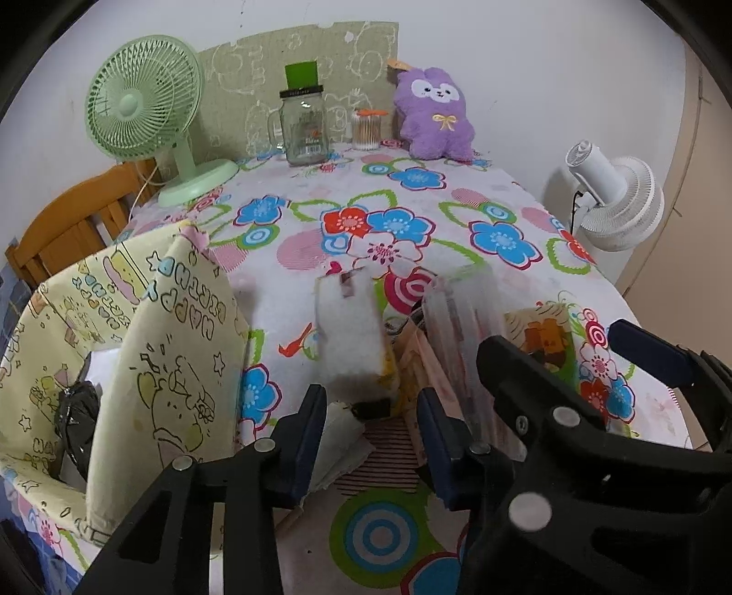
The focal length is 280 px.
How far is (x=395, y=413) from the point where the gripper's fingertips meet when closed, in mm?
31

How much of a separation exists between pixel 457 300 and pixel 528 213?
0.279 m

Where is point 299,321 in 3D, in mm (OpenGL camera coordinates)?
(-50, -1, -202)

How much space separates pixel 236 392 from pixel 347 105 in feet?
1.856

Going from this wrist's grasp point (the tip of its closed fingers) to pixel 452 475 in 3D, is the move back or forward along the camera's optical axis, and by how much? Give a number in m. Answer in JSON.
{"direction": "back", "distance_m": 0.062}

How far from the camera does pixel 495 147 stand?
0.538 m

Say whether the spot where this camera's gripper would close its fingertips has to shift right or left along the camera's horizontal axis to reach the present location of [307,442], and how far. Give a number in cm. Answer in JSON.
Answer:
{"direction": "left", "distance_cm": 2.0}

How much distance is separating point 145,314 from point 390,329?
5.96 inches

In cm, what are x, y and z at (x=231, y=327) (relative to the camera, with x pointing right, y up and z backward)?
(-8.5, -0.4, -16.0)

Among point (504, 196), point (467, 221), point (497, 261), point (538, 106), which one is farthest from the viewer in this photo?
point (538, 106)

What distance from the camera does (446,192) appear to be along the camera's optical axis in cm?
33.5

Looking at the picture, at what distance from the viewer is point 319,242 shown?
0.868 ft

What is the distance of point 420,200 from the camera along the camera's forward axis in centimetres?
31.7

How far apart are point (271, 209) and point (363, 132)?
262mm

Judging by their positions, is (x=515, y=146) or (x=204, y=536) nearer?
(x=204, y=536)

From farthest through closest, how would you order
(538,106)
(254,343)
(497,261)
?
(538,106)
(497,261)
(254,343)

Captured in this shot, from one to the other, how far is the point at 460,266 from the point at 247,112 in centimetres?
53.9

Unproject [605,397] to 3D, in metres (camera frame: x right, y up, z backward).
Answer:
(0.176, -0.058, -0.148)

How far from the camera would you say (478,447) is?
73 millimetres

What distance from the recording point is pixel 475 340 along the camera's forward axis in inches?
4.80

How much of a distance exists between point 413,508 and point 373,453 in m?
0.038

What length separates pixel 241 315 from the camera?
180 millimetres

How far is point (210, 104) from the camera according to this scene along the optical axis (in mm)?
385

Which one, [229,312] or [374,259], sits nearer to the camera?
[229,312]

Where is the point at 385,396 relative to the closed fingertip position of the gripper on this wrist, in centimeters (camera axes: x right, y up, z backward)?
(0.8, -0.2, -0.3)

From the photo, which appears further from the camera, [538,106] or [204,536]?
[538,106]

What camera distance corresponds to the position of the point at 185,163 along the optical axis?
37.6 centimetres
